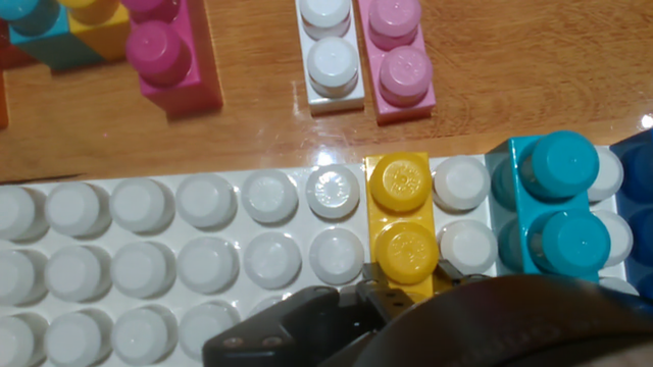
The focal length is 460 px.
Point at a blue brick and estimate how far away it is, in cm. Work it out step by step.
Position in the image: (554, 238)
Edges: (491, 217), (588, 205)
Span in the image = √((588 − 491)² + (217 − 205)²) = 98 px
Physical span ≈ 4.3 cm
Depth = focal length × physical span / span in the image = 460 × 4.3 / 98 = 20.2 cm
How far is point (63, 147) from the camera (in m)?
0.267
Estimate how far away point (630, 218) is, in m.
0.224
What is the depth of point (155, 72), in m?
0.217
